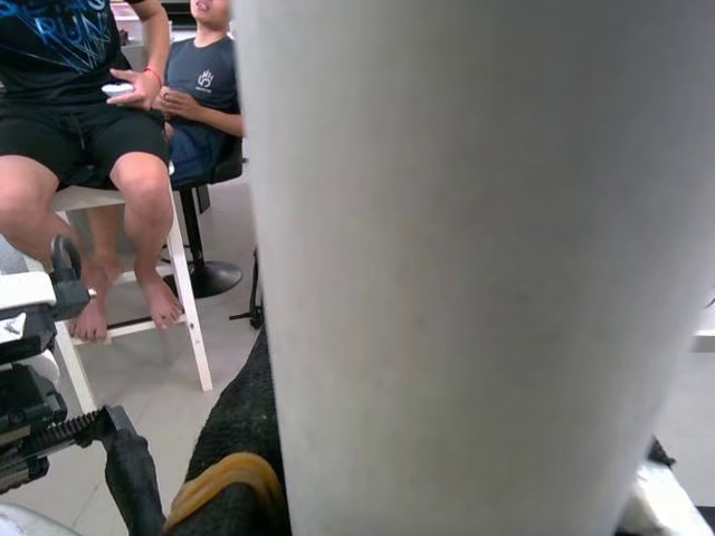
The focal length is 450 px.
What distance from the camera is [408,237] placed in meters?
0.047

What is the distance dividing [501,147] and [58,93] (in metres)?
1.242

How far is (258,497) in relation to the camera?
64mm

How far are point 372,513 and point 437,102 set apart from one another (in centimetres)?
5.3

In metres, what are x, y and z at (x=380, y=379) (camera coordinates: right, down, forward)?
(0.002, 0.013, 0.053)

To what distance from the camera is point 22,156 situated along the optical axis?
3.149ft

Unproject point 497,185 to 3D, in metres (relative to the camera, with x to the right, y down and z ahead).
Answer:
(0.013, -0.008, 0.044)

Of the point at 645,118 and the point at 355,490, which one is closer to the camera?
the point at 645,118

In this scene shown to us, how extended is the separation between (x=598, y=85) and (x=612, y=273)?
18mm

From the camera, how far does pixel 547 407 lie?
0.170 feet

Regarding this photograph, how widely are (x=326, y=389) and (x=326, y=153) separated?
0.094 ft

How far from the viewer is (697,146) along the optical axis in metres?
0.043

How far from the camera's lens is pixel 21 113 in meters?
0.988

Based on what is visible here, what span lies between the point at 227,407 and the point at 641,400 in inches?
2.23

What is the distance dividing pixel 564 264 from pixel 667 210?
0.011 metres

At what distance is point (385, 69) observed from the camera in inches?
1.66

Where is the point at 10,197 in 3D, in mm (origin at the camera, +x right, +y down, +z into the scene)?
(-724, -143, 935)

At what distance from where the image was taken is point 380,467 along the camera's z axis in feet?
0.191

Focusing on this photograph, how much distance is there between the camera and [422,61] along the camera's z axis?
0.041 m
